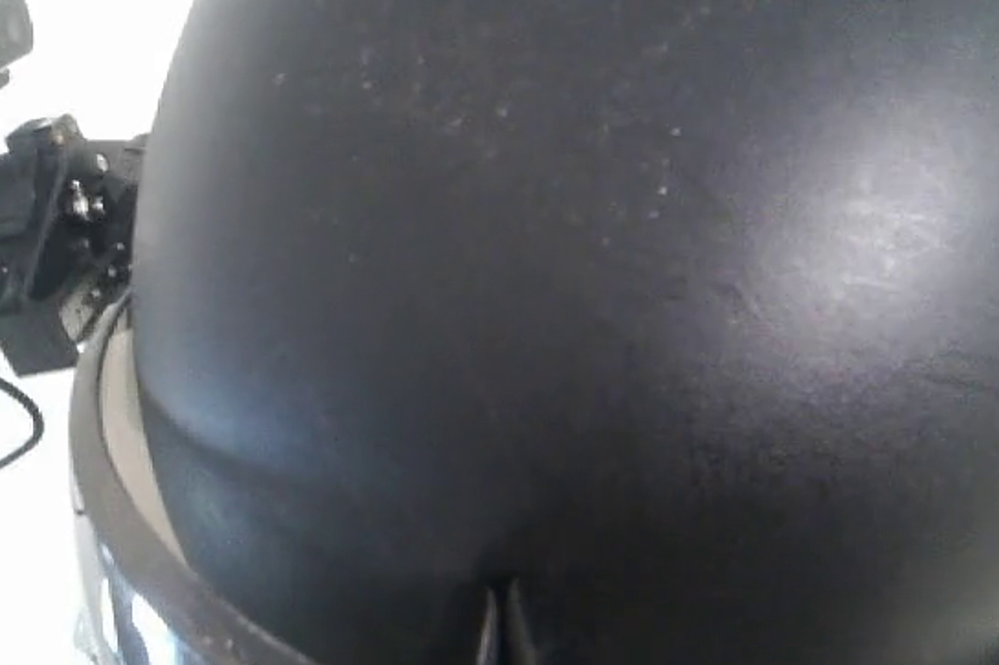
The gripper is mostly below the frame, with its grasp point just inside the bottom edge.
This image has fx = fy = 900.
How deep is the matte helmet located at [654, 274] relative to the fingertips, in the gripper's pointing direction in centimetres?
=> Roughly 0.6 centimetres ahead of the tips.
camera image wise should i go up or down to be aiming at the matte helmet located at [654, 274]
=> Up, in the camera frame.
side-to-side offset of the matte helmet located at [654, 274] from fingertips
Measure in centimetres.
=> My estimate is 1.9 centimetres right.
